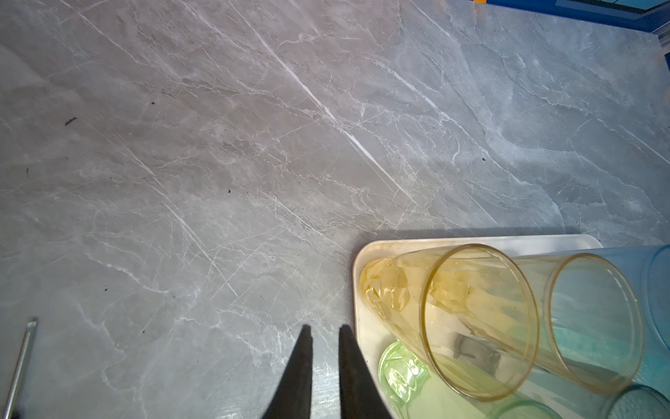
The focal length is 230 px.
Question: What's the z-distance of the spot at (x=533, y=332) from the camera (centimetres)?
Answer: 14.6

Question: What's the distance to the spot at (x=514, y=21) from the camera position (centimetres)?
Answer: 40.8

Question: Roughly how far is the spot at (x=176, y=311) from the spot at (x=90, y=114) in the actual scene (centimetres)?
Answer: 21.5

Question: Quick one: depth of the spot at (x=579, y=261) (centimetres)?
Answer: 16.6

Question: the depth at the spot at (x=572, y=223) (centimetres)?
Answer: 35.3

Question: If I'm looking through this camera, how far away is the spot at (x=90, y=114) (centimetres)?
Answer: 25.0

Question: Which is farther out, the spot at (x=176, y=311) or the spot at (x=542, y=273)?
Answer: spot at (x=176, y=311)

